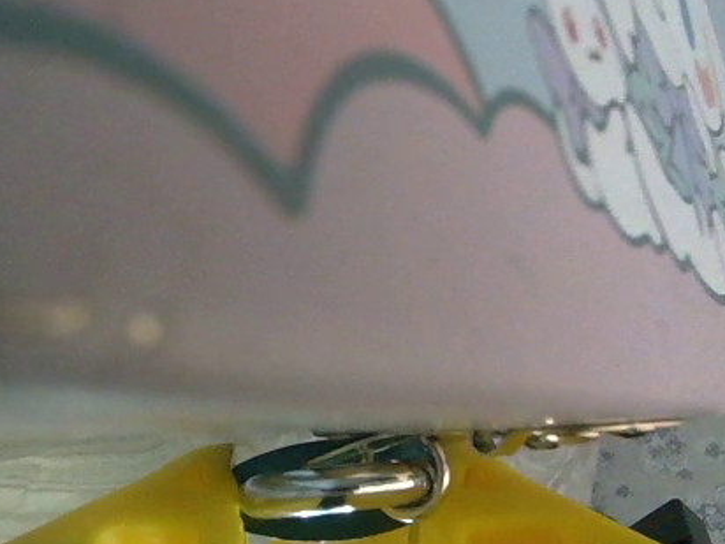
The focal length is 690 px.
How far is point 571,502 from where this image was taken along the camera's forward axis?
7.7 cm

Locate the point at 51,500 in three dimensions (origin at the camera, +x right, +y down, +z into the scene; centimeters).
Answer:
(-6.6, 4.8, 14.4)

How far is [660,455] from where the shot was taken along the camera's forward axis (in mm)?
635

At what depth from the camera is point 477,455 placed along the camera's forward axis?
0.089 m

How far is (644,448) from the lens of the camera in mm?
642

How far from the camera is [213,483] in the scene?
0.080 m

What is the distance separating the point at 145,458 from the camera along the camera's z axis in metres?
0.165

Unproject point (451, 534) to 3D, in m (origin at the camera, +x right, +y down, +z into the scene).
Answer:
(0.009, 0.026, 0.071)

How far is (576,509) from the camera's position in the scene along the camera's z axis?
7.5cm

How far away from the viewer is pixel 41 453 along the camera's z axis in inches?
5.51

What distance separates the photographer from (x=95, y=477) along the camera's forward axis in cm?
15.3
